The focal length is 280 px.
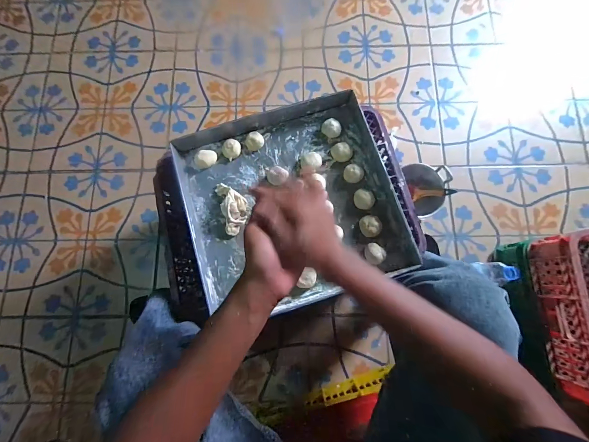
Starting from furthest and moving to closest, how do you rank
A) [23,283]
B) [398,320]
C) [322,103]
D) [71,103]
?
[71,103]
[23,283]
[322,103]
[398,320]

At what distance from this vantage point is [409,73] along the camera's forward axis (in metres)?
1.062

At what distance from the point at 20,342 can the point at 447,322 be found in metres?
1.200

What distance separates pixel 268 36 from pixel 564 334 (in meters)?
1.321

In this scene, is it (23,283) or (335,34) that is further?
(335,34)

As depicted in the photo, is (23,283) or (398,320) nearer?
(398,320)

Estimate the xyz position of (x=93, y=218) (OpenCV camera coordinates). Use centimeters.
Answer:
(-67.9, -0.9, 93.4)

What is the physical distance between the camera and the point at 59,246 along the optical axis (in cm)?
91.8

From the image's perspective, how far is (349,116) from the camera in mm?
690

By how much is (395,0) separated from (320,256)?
129.4cm

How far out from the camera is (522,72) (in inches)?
42.38

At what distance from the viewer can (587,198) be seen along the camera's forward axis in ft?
3.141

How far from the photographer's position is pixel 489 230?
928 mm

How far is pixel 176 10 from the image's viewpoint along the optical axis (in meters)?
1.117

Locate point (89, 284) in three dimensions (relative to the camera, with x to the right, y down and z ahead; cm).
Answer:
(-68.6, 21.3, 92.7)

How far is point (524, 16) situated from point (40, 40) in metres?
1.954

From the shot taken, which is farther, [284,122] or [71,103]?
[71,103]

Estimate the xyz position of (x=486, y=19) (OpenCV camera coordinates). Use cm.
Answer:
(77.4, -80.9, 111.2)

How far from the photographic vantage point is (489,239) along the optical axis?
3.029 ft

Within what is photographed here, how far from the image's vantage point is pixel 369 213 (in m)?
0.651

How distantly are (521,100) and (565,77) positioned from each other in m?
0.244

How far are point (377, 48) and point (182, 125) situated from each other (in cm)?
81.0

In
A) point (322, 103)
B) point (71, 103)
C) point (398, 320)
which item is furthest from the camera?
point (71, 103)
